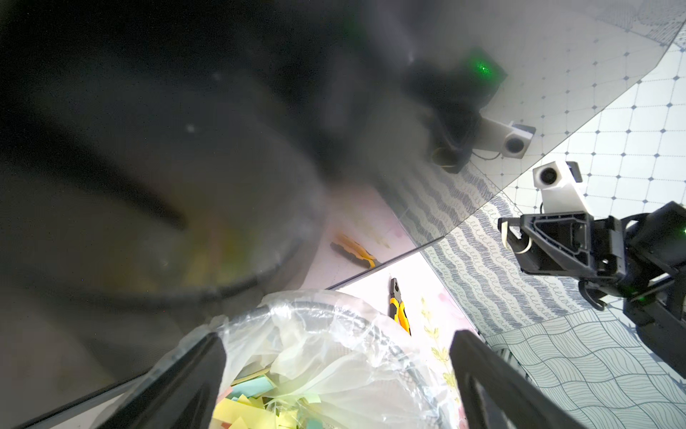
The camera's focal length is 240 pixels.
(1) what depth is pixel (622, 255) at
In centimetres, please. Roughly is fine. Spell it out.
Solution: Twenty-six centimetres.
(2) Range to pixel (619, 169), in centimetres? Roughly is fine. Spell it out.
Solution: Forty-seven centimetres.
(3) ok so pixel (588, 161) and pixel (293, 331), which one is further away from the camera in this shot
Solution: Pixel (588, 161).
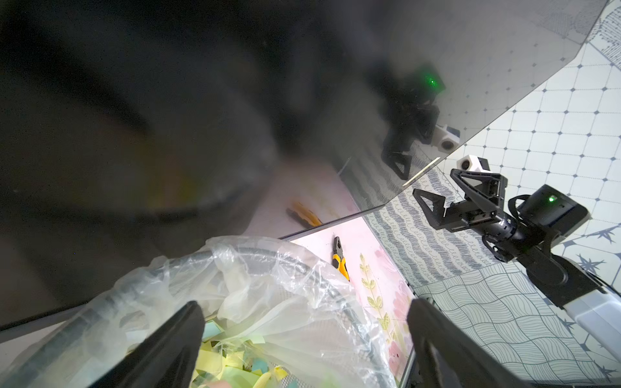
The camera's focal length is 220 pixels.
(4) what depth is pixel (151, 163) at
In centimetres, please. Roughly is fine. Spell it out.
Solution: Nine centimetres.
(5) Range to pixel (537, 81), in centimetres? Roughly is fine. Spell it out.
Solution: Twenty-nine centimetres.
(6) ok so pixel (299, 304) and pixel (94, 365), which one is further away from the camera in this shot
Solution: Pixel (299, 304).
